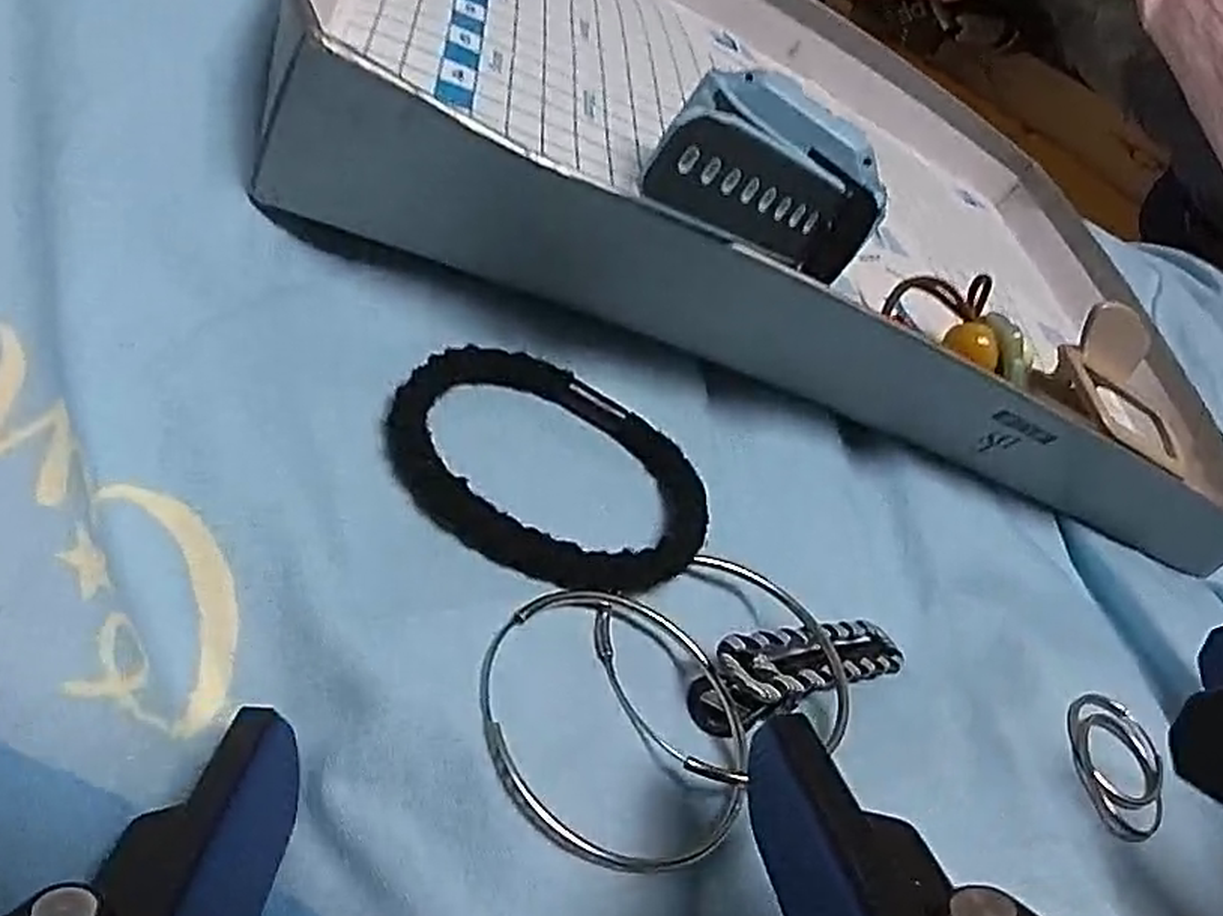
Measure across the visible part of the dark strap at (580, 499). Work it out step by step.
True size ≈ 5.5 cm
Endpoints: (404, 383), (684, 568)
Apparent size = √((684 − 404)² + (568 − 383)²) = 336 px
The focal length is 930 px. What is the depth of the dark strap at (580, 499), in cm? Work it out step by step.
Depth = focal length × true size ÷ apparent size = 930 × 5.5 ÷ 336 = 15.2 cm
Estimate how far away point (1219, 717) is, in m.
0.129
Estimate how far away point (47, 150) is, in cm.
13.6
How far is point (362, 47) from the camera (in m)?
0.205
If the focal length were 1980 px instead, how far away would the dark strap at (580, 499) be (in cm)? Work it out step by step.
Depth = focal length × true size ÷ apparent size = 1980 × 5.5 ÷ 336 = 32.4 cm
